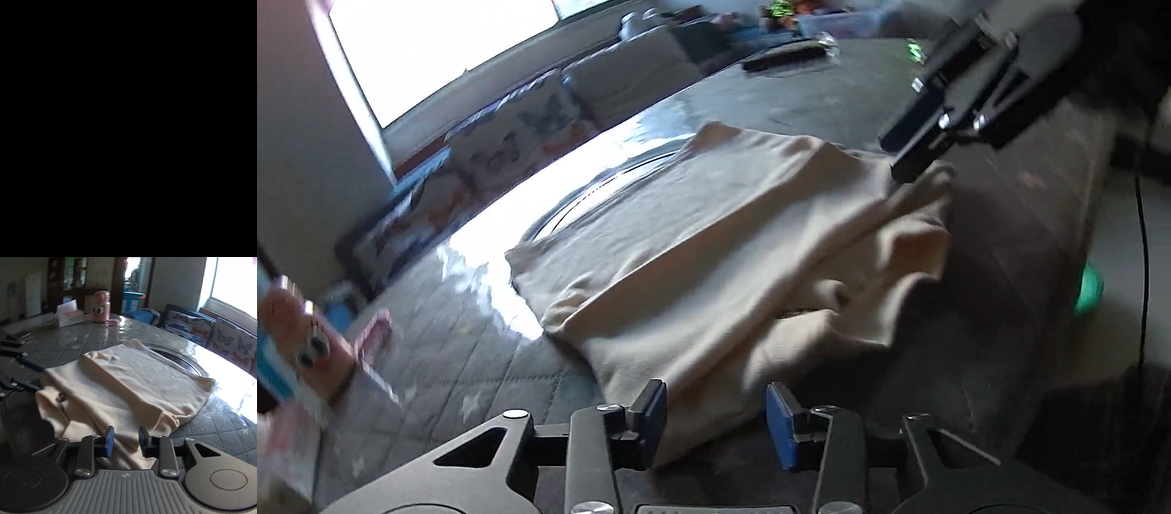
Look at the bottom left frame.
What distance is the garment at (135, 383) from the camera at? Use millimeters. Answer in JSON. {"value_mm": 304}
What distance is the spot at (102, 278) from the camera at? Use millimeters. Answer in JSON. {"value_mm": 2358}
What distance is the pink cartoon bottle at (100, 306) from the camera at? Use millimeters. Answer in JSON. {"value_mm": 589}
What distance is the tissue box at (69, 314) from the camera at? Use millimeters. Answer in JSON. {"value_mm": 550}
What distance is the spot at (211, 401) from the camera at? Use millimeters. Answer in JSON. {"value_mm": 294}
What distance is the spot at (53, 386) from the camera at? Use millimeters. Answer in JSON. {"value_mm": 238}
